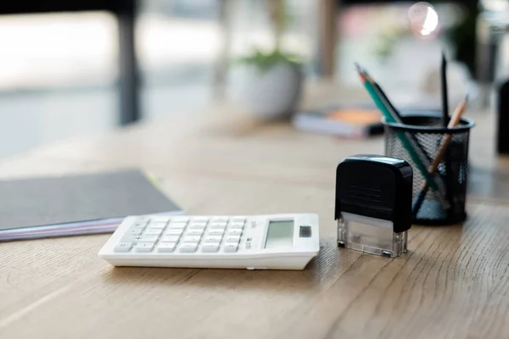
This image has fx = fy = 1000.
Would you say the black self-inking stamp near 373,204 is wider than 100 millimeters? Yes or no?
no

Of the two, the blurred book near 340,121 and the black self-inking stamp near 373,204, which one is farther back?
The blurred book, I'd say.

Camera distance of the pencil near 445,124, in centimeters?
About 89.6 centimeters.

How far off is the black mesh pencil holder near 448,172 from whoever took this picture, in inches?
It's 33.8 inches away.

